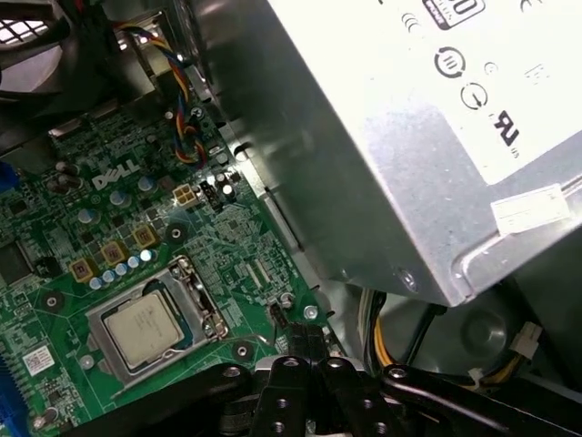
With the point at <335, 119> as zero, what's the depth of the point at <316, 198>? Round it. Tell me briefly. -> Something like 5 cm.
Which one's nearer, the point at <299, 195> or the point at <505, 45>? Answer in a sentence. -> Pretty sure it's the point at <505, 45>.
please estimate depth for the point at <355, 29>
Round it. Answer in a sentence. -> It's 7 cm away.
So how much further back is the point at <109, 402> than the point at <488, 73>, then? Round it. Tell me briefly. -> Around 12 cm, I think.
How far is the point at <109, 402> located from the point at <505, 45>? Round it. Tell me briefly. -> Somewhere around 23 cm.
